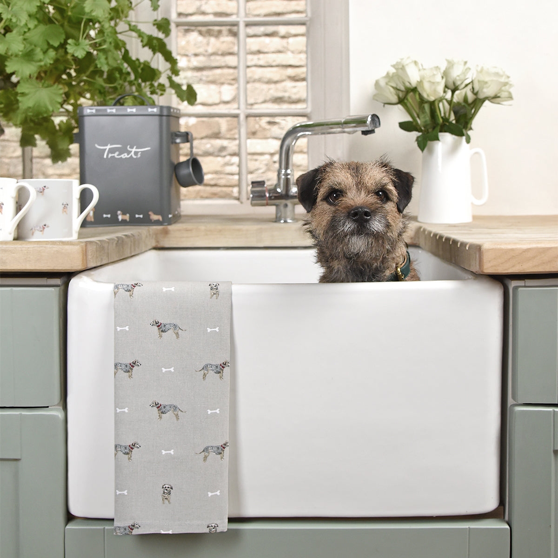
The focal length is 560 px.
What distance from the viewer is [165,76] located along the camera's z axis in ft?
6.32

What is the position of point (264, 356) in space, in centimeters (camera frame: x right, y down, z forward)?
(-2, 12, 86)

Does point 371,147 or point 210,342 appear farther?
point 371,147

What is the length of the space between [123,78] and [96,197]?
2.22ft

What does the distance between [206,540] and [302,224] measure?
739mm

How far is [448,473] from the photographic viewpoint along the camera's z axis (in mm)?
881

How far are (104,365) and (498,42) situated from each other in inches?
57.8

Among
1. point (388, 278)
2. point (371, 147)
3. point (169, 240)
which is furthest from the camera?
point (371, 147)

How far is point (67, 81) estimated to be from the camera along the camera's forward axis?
1.55 meters

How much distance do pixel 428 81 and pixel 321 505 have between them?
41.0 inches

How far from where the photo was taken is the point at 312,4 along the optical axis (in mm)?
1948

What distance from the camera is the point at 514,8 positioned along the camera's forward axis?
5.41 feet

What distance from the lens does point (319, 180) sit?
1219 mm

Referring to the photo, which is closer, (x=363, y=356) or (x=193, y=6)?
(x=363, y=356)

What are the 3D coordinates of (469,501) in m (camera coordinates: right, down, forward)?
(0.30, 0.35, 0.88)

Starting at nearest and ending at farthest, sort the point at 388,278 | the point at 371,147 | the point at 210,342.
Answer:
the point at 210,342 → the point at 388,278 → the point at 371,147

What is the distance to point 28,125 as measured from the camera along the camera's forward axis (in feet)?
5.10

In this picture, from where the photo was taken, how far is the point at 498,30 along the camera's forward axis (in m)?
1.66

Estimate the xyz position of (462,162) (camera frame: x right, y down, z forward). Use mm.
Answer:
(482, -306, 1479)

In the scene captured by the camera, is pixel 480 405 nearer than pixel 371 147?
Yes

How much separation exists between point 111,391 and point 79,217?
1.12 ft

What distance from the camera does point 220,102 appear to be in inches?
80.2

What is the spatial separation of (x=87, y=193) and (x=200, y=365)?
746mm
